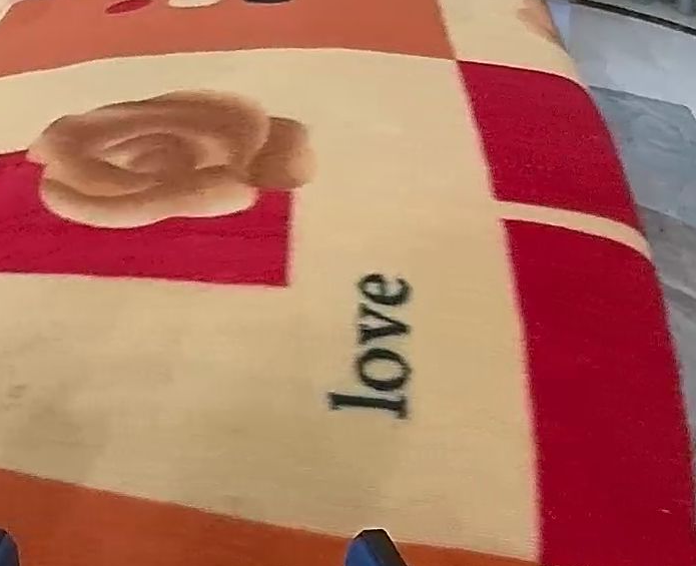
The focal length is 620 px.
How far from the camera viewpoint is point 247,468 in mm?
163

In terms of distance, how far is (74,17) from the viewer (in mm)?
393

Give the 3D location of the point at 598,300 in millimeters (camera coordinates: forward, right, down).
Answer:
(210, 91, 3)

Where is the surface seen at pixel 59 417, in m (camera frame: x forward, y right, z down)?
(0.171, -0.088, 0.040)

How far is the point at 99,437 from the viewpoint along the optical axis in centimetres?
16.7

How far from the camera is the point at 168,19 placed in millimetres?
373

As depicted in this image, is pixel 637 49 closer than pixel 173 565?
No

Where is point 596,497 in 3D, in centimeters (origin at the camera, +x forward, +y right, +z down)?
(16.0, 7.4, 5.6)

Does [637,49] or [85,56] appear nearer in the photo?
[85,56]

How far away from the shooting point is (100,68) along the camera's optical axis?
1.080 ft

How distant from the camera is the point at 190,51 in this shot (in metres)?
0.34

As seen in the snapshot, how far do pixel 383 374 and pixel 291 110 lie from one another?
0.15 m

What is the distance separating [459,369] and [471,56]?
0.21 m

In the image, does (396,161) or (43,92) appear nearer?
(396,161)

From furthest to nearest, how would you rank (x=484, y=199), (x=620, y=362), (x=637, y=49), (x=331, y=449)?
(x=637, y=49) → (x=484, y=199) → (x=620, y=362) → (x=331, y=449)

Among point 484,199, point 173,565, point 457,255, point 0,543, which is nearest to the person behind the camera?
point 0,543

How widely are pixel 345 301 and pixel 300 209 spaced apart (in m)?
0.05

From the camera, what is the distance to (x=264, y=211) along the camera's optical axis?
23.5cm

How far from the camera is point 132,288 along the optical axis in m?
0.21

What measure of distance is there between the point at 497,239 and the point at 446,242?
0.02m

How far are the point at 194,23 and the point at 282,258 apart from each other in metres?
0.23

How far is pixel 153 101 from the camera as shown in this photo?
29.7 centimetres

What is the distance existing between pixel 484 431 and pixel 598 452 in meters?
0.04
